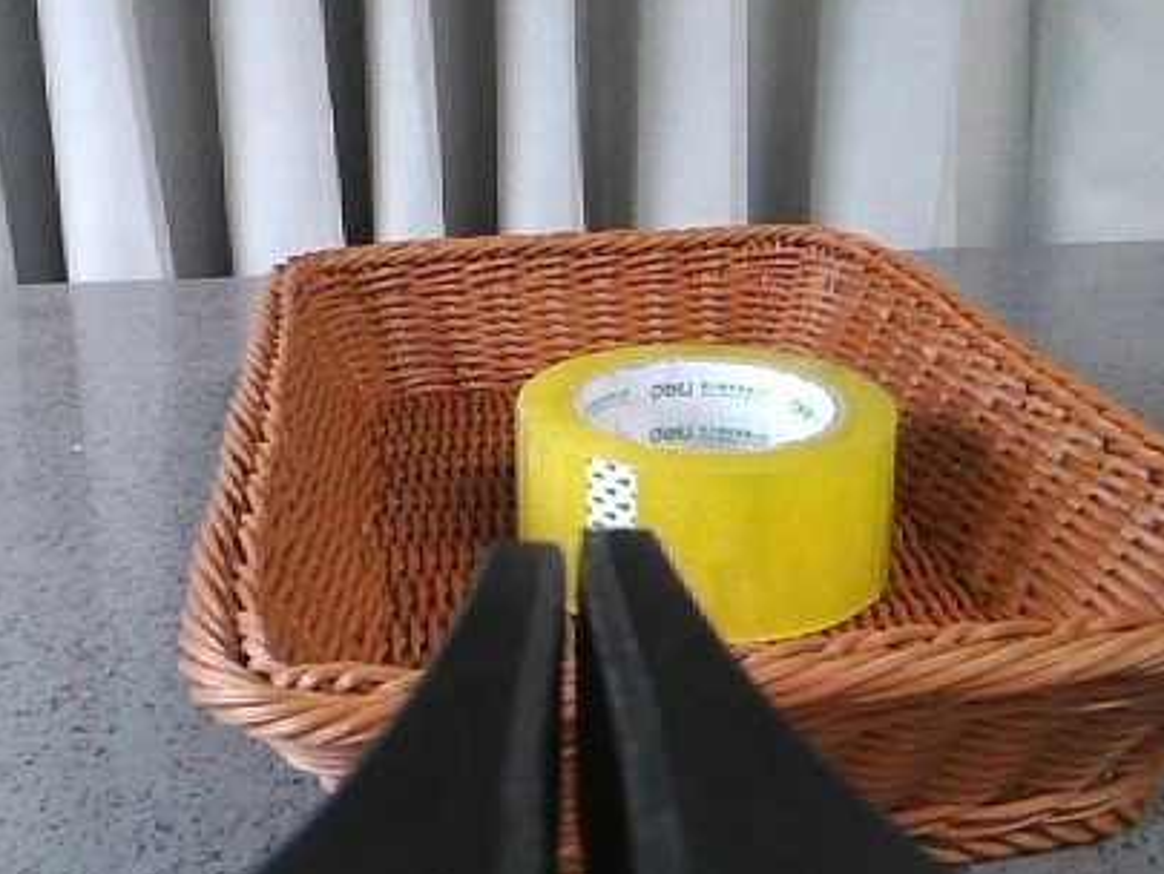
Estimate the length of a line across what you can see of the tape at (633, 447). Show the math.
Actual span ≈ 10.3 cm
Edges: (518, 493), (892, 493)
Span in pixels = 892 − 518 = 374 px
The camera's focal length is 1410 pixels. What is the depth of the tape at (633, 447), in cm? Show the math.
Distance = focal length × actual span / span in pixels = 1410 × 10.3 / 374 = 38.8 cm
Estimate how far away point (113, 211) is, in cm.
74.4
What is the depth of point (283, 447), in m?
0.38
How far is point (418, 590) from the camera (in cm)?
40.0
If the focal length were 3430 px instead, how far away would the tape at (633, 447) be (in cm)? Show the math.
Distance = focal length × actual span / span in pixels = 3430 × 10.3 / 374 = 94.5 cm
